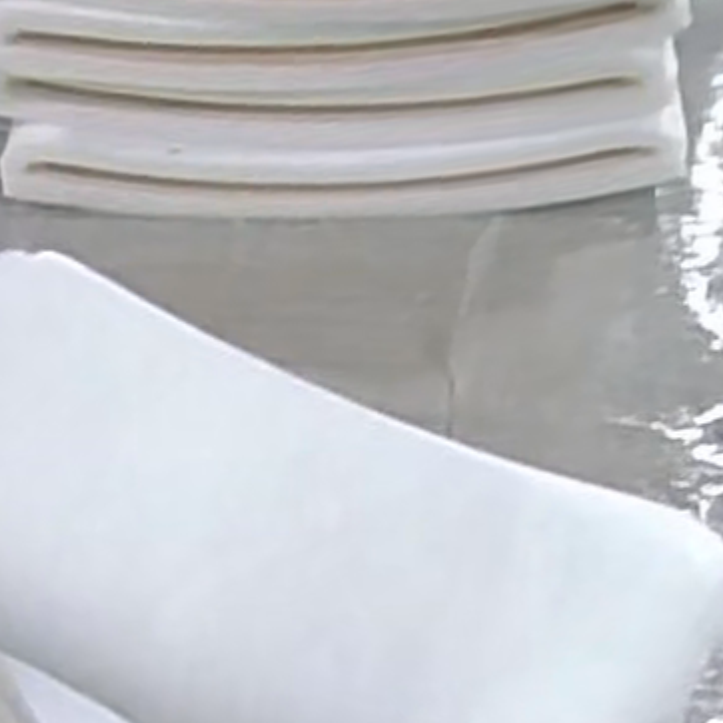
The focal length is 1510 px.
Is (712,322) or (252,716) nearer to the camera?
(252,716)

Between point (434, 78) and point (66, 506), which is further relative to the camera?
point (434, 78)

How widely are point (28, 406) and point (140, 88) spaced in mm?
304

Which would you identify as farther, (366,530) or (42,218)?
(42,218)

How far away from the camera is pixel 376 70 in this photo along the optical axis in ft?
3.241

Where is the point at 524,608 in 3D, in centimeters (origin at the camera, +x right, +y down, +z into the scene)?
(7.1, 10.7, 66.2)

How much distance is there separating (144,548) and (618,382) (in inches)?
12.81

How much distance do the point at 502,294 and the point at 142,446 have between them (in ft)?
0.956

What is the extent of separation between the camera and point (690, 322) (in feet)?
3.118

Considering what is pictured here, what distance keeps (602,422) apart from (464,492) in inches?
7.42

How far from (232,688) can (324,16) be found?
478 mm

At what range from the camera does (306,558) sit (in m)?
0.697

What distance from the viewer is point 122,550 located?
2.328 feet

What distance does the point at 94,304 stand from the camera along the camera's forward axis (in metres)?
0.841

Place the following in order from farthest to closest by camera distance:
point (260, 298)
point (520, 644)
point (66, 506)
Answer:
point (260, 298), point (66, 506), point (520, 644)

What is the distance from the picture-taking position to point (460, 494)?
27.90 inches

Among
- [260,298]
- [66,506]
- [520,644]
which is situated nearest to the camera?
[520,644]

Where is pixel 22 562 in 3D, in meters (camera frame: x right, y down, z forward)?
(-0.160, 0.095, 0.705)

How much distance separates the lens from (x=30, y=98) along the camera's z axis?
1.005 m

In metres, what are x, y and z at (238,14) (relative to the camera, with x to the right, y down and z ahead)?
(-0.079, -0.221, 0.977)

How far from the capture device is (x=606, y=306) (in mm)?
952

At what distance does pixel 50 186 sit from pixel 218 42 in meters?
0.152

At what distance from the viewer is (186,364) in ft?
2.621
